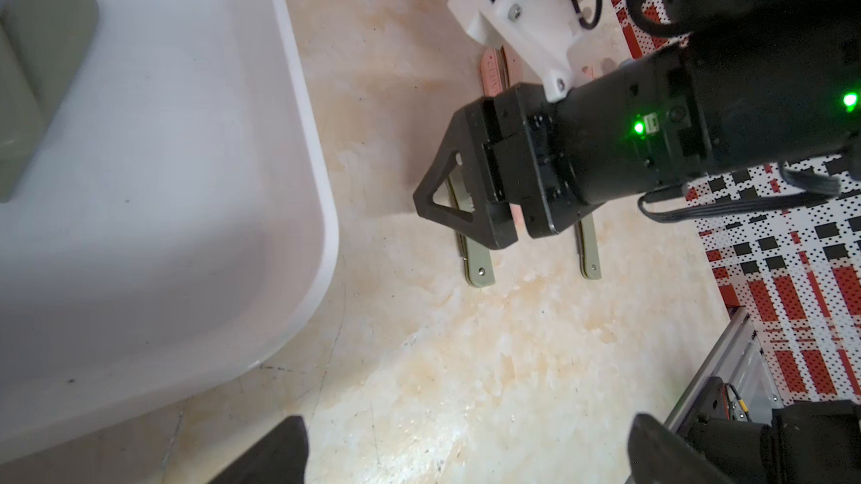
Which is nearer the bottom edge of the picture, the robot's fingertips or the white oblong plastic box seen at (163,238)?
the robot's fingertips
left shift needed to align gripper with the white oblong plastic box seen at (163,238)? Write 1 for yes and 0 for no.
1
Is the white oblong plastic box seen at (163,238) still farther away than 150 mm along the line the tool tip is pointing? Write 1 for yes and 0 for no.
0
